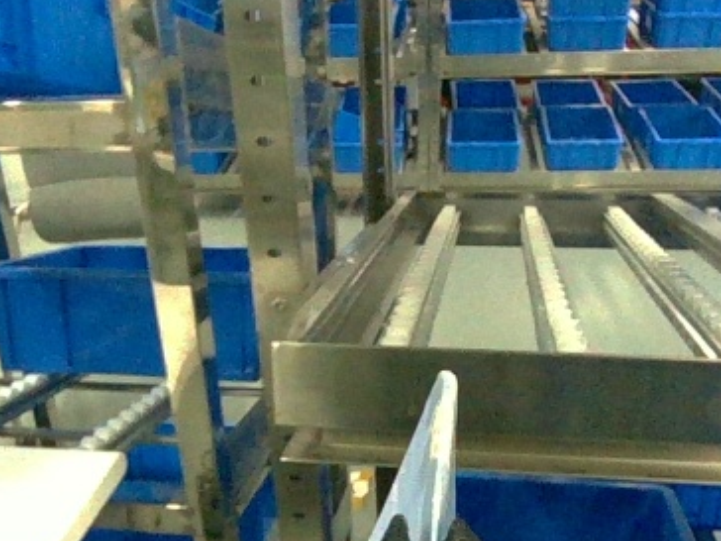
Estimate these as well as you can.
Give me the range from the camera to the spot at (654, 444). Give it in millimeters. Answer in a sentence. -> From where the picture was taken, the spot at (654, 444) is about 582 millimeters away.
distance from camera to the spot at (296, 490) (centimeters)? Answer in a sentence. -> From the viewpoint of this photo, the spot at (296, 490) is 80.5 centimeters away.
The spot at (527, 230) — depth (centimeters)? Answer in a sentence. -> The spot at (527, 230) appears at a camera distance of 123.2 centimeters.
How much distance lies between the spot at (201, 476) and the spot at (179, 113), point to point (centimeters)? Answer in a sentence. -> As the crow flies, the spot at (201, 476) to the spot at (179, 113) is 35.6 centimeters.
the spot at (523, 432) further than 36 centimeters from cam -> Yes.
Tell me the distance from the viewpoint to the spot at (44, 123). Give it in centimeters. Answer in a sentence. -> The z-distance from the camera to the spot at (44, 123) is 64.4 centimeters.
